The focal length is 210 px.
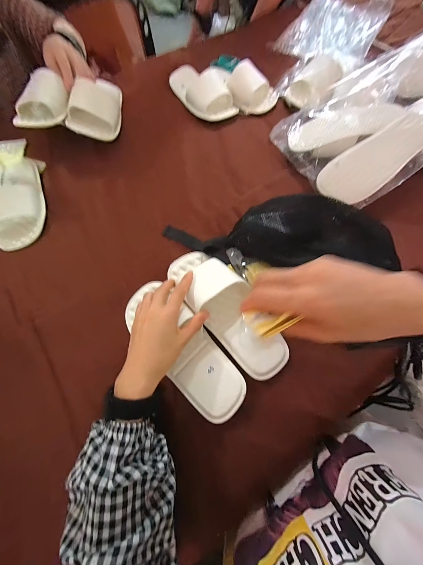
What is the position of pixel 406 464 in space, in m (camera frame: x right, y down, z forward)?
(0.178, 0.166, 0.195)

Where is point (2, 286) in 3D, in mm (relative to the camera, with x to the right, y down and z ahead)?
(-373, 7, 383)

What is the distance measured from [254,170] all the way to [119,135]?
0.36m

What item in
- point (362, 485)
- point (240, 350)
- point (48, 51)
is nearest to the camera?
point (362, 485)

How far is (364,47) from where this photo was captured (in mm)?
597

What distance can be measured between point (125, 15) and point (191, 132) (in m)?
0.84

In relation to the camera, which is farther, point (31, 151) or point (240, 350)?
point (31, 151)

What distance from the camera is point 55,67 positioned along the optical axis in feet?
1.50

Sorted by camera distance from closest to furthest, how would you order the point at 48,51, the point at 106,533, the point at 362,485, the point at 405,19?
the point at 362,485 < the point at 106,533 < the point at 48,51 < the point at 405,19

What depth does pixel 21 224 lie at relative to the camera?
1.453 feet

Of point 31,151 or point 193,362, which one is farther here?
point 31,151

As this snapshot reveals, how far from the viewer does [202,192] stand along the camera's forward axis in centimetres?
46.4

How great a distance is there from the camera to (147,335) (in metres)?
0.27

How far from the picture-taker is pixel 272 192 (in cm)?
43.4

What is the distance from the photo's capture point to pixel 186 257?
0.39m

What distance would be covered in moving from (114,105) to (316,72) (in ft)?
1.59

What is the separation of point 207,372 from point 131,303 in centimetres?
16.9

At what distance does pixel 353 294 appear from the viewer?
0.17m

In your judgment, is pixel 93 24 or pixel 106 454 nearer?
pixel 106 454

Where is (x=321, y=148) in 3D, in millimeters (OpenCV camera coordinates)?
(217, -263, 421)

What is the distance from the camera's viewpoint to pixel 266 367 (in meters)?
0.31

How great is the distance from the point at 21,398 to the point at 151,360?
47.5 cm

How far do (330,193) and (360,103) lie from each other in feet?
0.83
